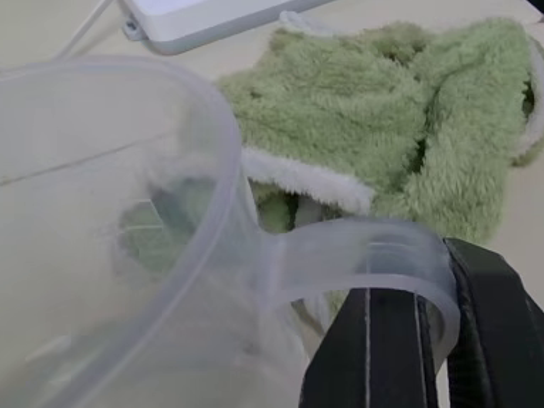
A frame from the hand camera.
Please determine whether the point at (x=412, y=135) is closer to the camera than the point at (x=375, y=39). Answer: Yep.
distance from camera to the point at (x=360, y=115) in centimeters? Answer: It's roughly 17.5 centimeters from the lens.
At what distance from the camera does the point at (x=458, y=280) appear in centimeters? Answer: Depth: 7.5 centimeters.
Tell me the distance from the viewpoint to the point at (x=536, y=356). In centimeters, please. Answer: The point at (x=536, y=356) sits about 6.2 centimeters away.
